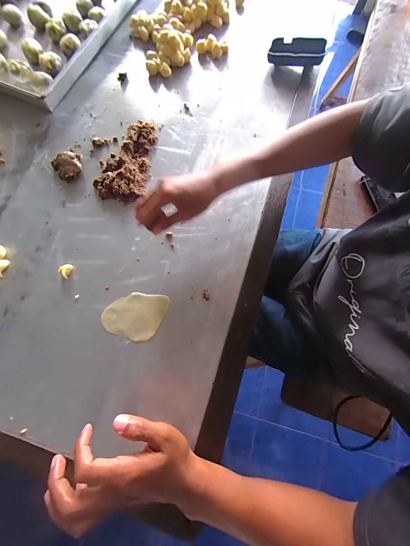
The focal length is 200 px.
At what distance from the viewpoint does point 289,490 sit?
0.888 feet

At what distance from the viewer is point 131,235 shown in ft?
1.174

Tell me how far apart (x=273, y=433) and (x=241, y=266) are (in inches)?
39.28

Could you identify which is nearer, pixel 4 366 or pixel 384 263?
pixel 384 263

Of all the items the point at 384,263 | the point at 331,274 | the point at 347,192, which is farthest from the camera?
the point at 347,192

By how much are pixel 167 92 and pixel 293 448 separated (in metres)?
1.386

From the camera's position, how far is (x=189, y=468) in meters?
0.235

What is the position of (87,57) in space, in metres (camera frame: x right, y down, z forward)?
(-0.249, -0.458, 0.433)

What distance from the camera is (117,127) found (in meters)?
0.407

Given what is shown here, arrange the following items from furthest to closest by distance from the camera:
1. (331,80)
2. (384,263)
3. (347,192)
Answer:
(331,80) → (347,192) → (384,263)

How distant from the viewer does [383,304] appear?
0.787 feet

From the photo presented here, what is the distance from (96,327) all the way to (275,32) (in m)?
2.897

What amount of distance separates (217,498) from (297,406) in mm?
371

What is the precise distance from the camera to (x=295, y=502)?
0.259 metres

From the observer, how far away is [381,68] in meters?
0.739

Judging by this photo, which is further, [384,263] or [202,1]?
[202,1]

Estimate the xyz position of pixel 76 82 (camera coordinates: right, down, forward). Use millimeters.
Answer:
(-273, -407, 434)

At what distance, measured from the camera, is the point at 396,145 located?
0.244 metres

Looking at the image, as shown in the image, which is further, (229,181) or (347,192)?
(347,192)

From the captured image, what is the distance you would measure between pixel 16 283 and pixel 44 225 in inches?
4.23

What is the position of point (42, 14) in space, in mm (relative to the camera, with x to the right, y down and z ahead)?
(-354, -564, 445)

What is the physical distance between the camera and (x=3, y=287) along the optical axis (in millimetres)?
341

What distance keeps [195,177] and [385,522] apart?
1.440ft
